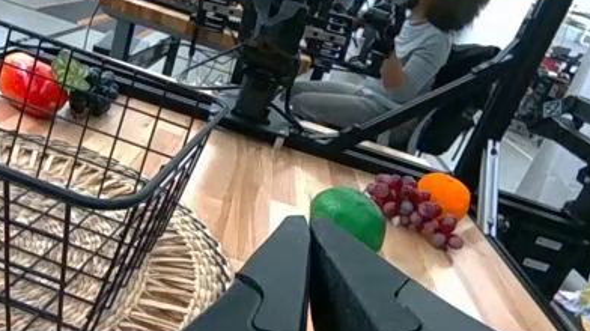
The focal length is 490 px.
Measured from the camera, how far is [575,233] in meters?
0.86

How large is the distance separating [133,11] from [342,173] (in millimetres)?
1239

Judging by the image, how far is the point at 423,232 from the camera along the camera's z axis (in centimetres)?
60.7

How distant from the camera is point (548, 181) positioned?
307.4 centimetres

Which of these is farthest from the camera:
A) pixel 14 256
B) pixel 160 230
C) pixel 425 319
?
pixel 160 230

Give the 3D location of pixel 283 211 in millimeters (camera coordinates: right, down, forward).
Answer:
(-13, 51, 552)

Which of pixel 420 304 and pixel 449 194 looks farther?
pixel 449 194

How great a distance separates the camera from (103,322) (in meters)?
0.31

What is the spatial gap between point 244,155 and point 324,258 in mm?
582

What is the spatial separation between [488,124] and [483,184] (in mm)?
92

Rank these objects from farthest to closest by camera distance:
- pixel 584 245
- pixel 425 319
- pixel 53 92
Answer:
pixel 584 245
pixel 53 92
pixel 425 319

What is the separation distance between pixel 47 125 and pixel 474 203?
626mm

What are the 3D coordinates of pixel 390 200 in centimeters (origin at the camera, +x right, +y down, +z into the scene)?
(12.0, 4.5, 62.6)

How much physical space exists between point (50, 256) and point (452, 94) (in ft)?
1.95

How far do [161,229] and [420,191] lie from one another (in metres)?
0.35

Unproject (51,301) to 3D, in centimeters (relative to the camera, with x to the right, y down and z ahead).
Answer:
(-15.9, 8.9, 31.0)

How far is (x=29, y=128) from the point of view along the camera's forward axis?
51.8 cm

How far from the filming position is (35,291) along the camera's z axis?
314mm

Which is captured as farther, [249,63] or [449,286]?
[249,63]

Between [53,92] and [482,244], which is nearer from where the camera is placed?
[53,92]

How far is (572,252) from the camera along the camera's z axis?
0.87m

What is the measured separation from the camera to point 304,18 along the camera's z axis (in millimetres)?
614

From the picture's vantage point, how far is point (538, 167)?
10.425 feet
